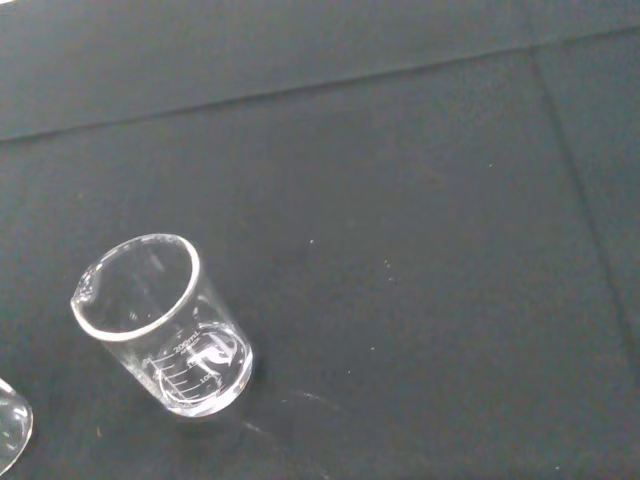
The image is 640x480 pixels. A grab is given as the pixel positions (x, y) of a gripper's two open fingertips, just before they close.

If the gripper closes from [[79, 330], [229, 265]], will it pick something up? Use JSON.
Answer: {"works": true}

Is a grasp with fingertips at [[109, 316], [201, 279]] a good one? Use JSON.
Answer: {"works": false, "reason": "too_narrow"}

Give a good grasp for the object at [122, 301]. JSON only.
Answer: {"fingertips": [[86, 360], [222, 261]]}

